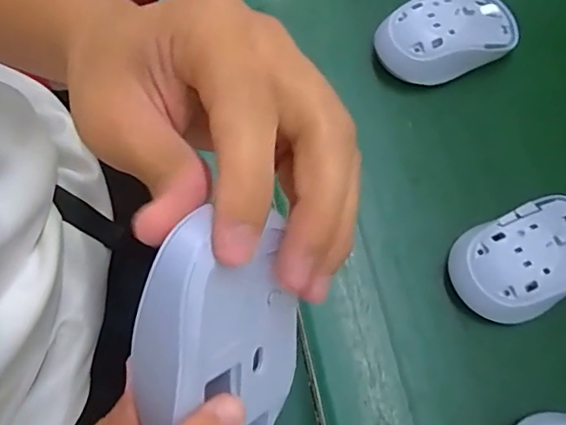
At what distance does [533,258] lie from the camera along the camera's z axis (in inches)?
12.83

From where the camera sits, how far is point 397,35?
39.3cm

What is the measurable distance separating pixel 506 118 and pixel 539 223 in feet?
0.34

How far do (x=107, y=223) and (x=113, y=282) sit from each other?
54mm

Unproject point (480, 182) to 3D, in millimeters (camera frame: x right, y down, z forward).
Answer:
(136, -20, 389)

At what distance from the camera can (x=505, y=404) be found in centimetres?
32.0

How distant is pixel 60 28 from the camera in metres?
0.23

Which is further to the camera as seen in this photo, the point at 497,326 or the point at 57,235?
the point at 57,235

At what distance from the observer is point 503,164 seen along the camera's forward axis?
39.3 cm

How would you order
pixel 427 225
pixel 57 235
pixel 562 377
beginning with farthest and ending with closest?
1. pixel 57 235
2. pixel 427 225
3. pixel 562 377

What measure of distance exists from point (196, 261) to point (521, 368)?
10.02 inches

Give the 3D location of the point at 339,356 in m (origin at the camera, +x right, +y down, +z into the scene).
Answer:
(0.034, 0.089, 0.333)

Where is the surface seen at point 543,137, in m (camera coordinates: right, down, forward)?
(0.183, -0.052, 0.398)

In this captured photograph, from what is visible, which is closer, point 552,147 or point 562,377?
point 562,377

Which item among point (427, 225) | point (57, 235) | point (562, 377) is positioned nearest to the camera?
point (562, 377)

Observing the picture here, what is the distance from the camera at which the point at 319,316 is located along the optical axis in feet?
1.11

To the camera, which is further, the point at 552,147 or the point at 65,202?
the point at 65,202

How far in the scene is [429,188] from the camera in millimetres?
388

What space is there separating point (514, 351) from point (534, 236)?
0.230ft

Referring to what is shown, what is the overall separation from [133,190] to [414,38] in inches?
10.42

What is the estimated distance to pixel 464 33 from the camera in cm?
39.1

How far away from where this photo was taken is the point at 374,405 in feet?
1.06

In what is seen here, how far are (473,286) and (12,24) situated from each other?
11.33 inches
